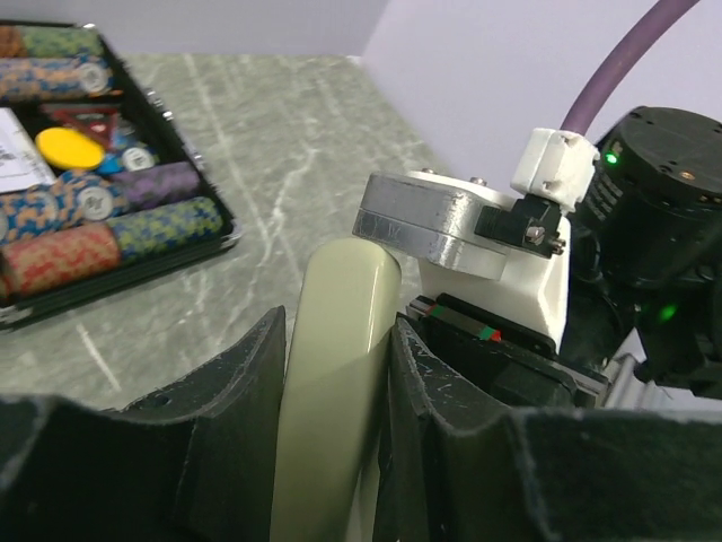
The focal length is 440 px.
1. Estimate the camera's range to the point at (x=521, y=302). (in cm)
14.5 cm
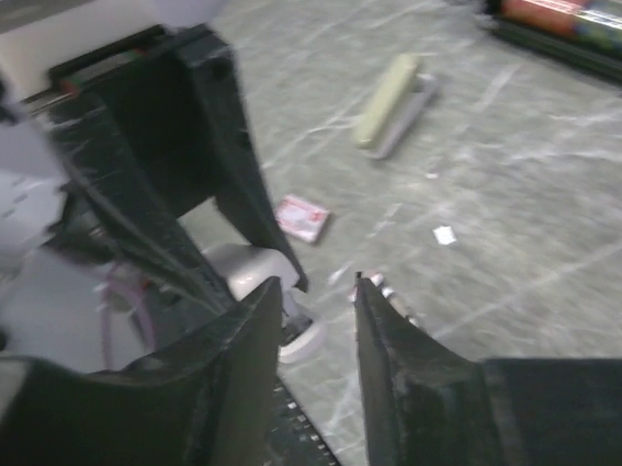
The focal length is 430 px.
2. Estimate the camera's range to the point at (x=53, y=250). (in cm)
50.1 cm
